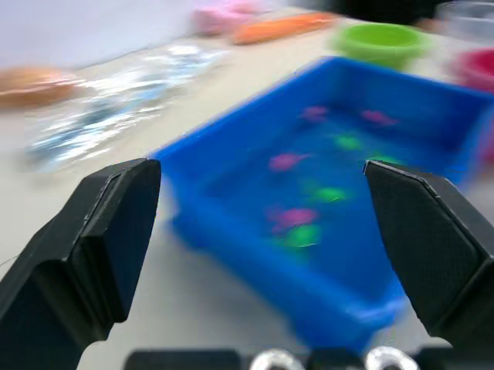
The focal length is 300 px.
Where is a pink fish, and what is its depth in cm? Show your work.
Pixel: (292, 217)
Edge pixels: (272, 221), (312, 209)
Apparent size = √((312 - 272)² + (221 - 209)²) = 42 px
Actual size ≈ 3.6 cm
Distance = focal length · actual size / apparent size = 300 · 3.6 / 42 = 25.7 cm
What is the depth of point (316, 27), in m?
0.735
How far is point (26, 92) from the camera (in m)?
0.453
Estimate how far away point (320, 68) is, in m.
0.366
